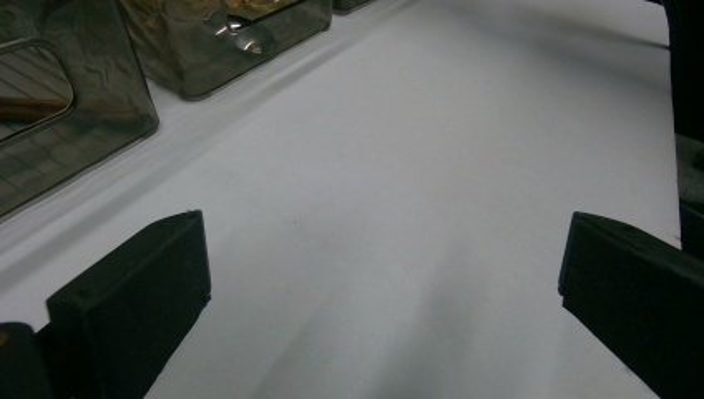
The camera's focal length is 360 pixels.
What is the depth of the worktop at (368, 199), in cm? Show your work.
Real span ≈ 32.6 cm
Edge pixels: (45, 199), (676, 199)
Span in pixels = 676 - 45 = 631 px
Distance = focal length * real span / span in pixels = 360 * 32.6 / 631 = 18.6 cm
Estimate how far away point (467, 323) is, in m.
0.143
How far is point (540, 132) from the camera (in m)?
0.234
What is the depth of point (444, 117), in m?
0.234
